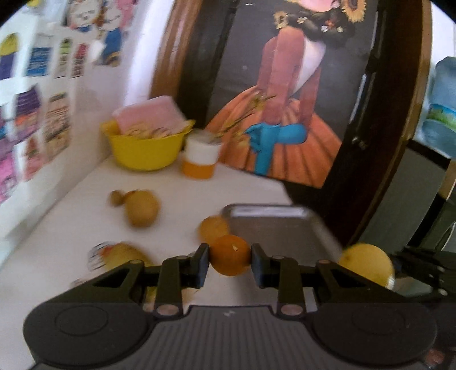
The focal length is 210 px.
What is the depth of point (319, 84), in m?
0.710
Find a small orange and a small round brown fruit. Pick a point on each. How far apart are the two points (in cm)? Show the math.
Small orange: pixel (230, 252), depth ≈ 13.1 cm
Small round brown fruit: pixel (116, 197), depth ≈ 32.4 cm
Gap across the image ≈ 19.7 cm
Depth gap = 32.4 − 13.1 = 19.3 cm
Total distance = √(gap across the image² + depth gap²) = √(19.7² + 19.3²) = 27.6 cm
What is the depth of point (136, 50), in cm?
43.0
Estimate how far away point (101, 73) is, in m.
0.323
